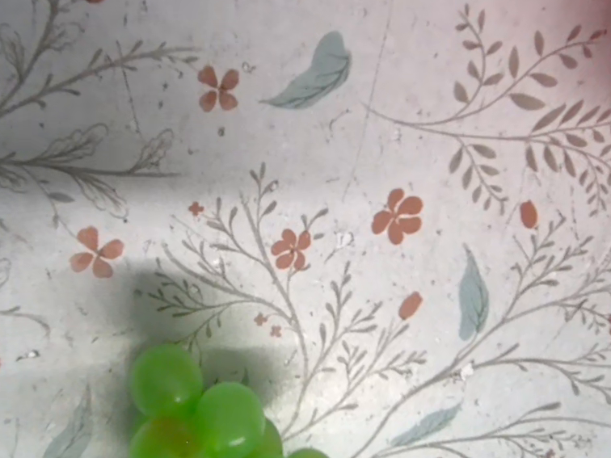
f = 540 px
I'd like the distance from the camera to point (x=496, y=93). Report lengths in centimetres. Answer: 18.1 centimetres
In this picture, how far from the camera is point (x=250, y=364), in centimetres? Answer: 17.1 centimetres
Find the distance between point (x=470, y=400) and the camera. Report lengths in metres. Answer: 0.205 metres
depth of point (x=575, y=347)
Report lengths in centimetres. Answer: 21.7 centimetres
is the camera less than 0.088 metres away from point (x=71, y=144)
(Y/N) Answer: N
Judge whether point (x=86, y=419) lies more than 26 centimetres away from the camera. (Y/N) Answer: N
